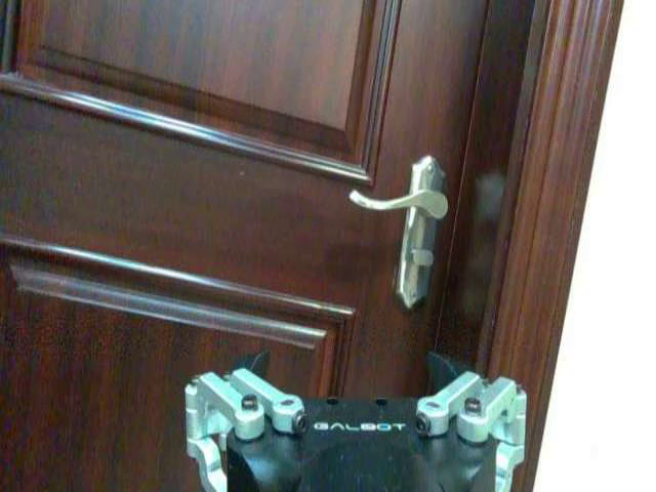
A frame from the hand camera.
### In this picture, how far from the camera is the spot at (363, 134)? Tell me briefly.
Somewhere near 16.4 inches.

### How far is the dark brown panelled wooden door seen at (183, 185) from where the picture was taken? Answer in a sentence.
The camera is 15.5 inches from the dark brown panelled wooden door seen at (183, 185).

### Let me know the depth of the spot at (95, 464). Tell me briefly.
Estimated at 15.9 inches.

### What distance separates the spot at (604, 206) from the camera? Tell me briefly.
Estimated at 14.0 inches.

